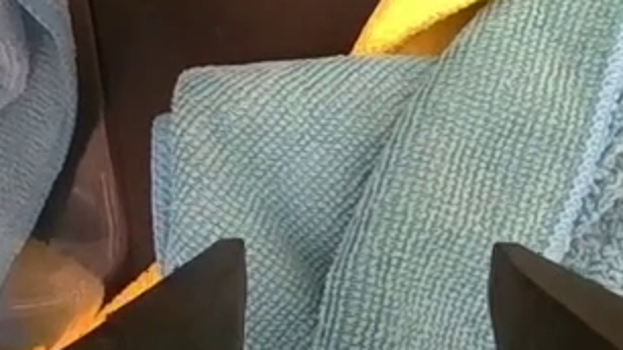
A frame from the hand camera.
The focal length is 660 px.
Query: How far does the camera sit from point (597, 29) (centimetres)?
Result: 13.1
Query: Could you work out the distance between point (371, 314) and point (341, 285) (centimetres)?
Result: 0.8
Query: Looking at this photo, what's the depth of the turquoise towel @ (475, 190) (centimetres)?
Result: 13.1
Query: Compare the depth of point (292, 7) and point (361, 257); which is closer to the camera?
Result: point (361, 257)
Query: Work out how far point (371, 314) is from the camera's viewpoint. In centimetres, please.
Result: 12.8
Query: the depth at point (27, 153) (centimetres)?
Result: 17.6
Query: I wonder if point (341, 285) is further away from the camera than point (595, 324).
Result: yes
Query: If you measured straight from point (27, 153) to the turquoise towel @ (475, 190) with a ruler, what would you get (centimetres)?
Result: 11.8
